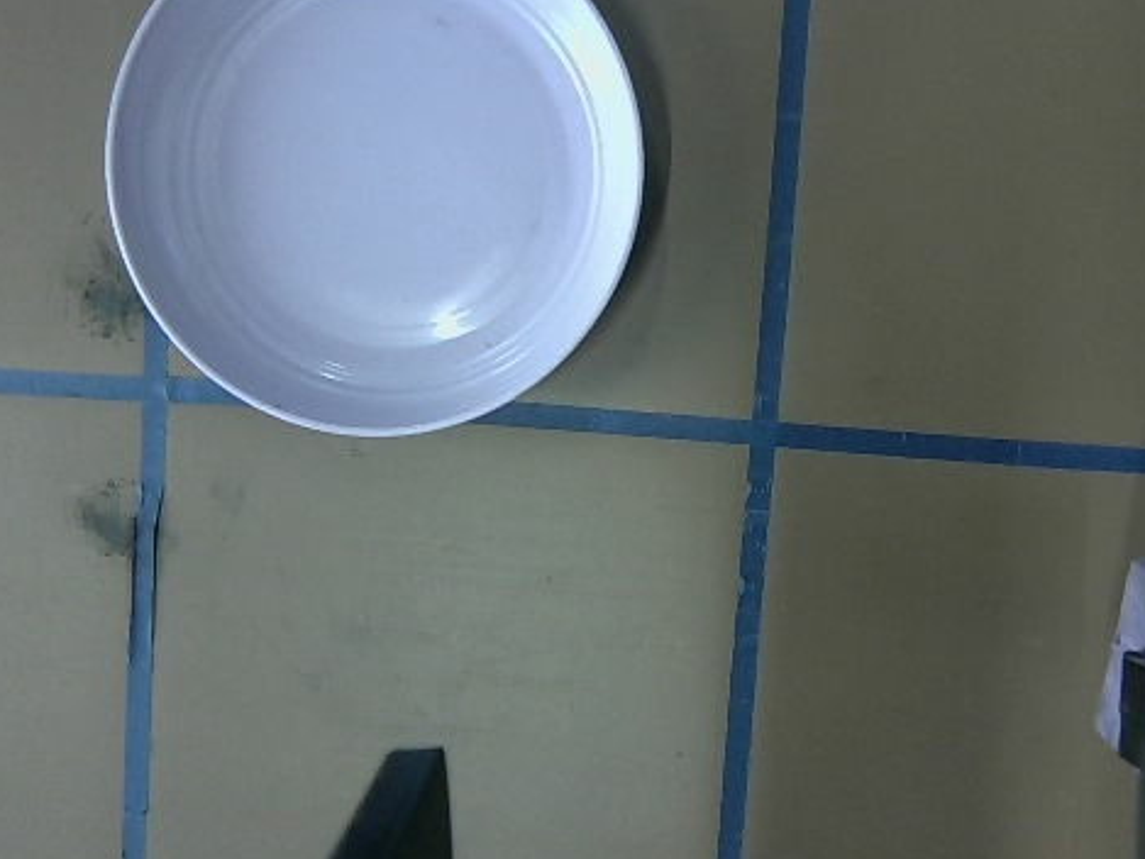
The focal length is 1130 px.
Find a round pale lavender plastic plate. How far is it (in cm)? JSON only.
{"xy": [374, 135], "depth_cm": 43.1}
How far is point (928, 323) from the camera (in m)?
0.43
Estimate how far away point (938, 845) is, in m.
0.44
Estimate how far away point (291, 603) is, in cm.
44.7
